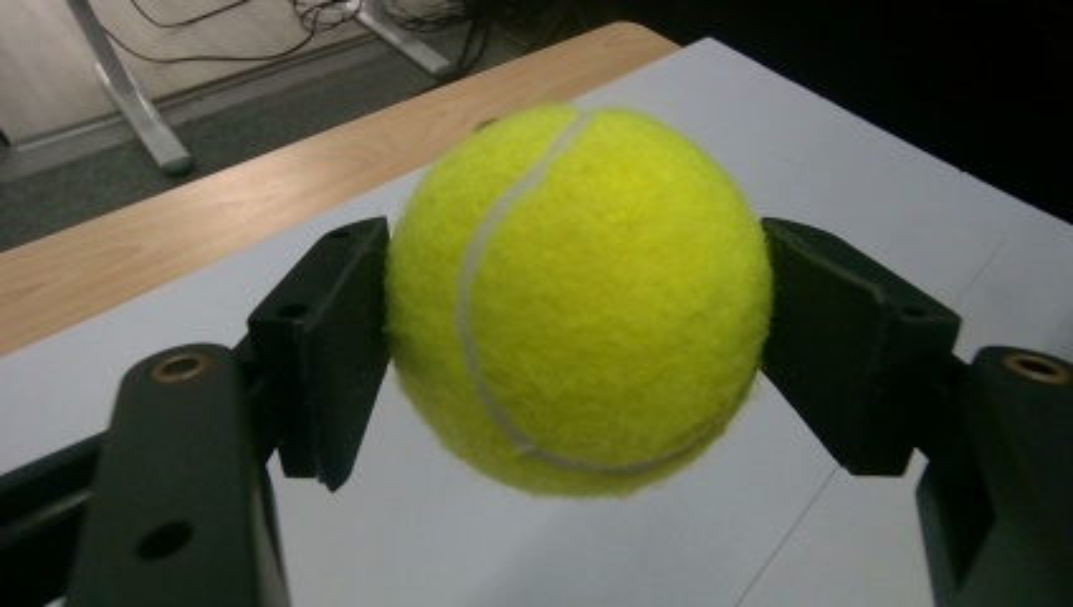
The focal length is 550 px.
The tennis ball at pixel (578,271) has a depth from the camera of 83 mm.
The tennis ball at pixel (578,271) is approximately 68 mm in width.
